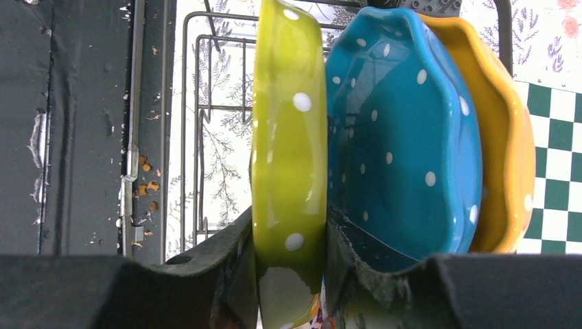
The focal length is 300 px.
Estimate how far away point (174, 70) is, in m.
0.27
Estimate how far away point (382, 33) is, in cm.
15.0
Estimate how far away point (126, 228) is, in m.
0.26
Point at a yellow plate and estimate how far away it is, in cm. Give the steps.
Position in the image: (289, 119)
Opposite edges: (251, 163), (326, 165)
Size in pixels = sqrt((326 - 251)^2 + (165 - 163)^2) = 75 px
Physical size ≈ 2.6 cm
Depth = focal length * physical size / size in pixels = 300 * 2.6 / 75 = 10.4 cm
